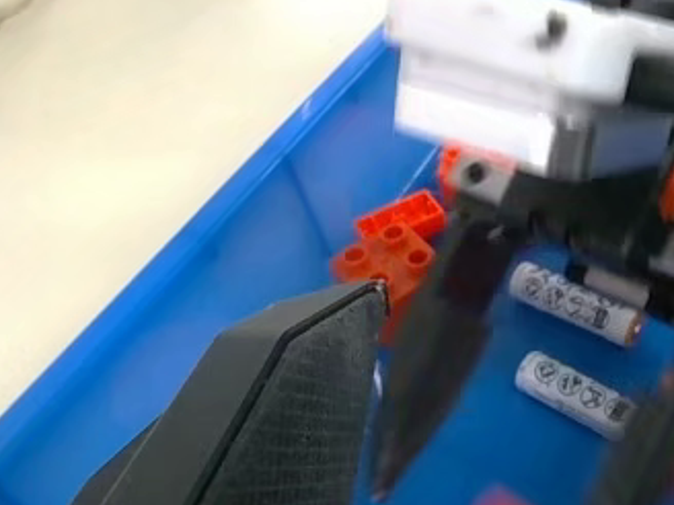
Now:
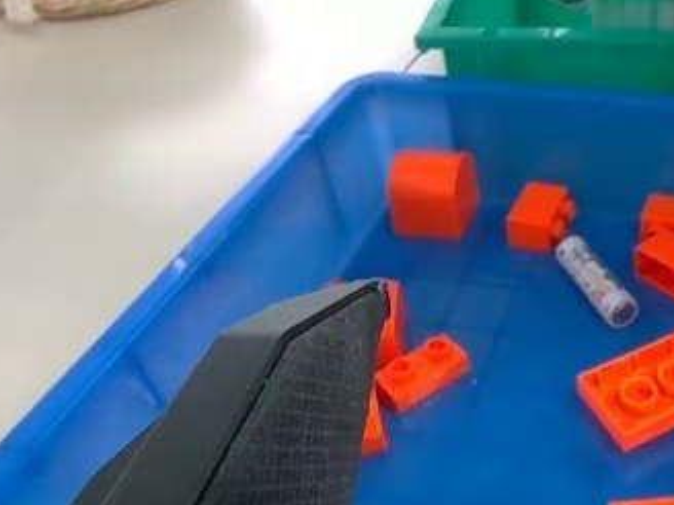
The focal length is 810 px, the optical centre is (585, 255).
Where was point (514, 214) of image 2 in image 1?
hidden
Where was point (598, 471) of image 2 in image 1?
out of view
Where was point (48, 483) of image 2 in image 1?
[219, 266]
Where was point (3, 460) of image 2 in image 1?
[184, 242]
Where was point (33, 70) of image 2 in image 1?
out of view
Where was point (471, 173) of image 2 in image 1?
hidden
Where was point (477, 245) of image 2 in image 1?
hidden
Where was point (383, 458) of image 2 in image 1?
hidden
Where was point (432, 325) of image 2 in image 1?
hidden
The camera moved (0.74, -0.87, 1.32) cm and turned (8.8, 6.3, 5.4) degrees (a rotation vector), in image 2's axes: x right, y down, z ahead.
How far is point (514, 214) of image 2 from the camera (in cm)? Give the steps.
Same point in image 1: hidden, so can't triangulate
Depth ≈ 33.5 cm
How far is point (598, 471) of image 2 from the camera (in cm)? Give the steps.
Same point in image 1: out of view, so can't triangulate
Depth ≈ 25.0 cm
